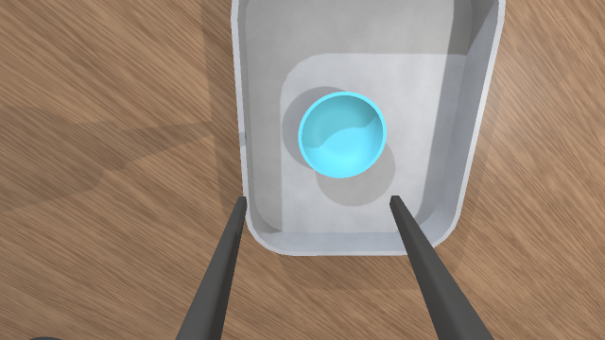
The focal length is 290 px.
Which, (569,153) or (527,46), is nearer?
(527,46)

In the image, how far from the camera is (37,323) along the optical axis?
344 millimetres

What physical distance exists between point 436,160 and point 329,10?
165mm

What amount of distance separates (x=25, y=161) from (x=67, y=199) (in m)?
0.048

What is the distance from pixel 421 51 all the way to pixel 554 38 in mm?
113

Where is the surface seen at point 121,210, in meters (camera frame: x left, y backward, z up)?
(0.183, -0.293, -0.041)

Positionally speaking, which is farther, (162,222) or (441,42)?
(162,222)

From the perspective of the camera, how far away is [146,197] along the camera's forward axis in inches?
11.37

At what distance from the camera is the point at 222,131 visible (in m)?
0.267

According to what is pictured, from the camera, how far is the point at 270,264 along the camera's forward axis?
0.320 m

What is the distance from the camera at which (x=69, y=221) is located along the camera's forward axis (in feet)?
0.973

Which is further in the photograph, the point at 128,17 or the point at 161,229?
the point at 161,229

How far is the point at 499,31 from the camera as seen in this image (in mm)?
209

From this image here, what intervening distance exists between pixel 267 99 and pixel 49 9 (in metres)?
0.184

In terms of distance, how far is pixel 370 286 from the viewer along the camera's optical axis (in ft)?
1.095

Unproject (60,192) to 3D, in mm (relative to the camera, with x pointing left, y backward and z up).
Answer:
(238, -285, -22)

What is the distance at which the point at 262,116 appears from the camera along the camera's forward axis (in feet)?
0.851
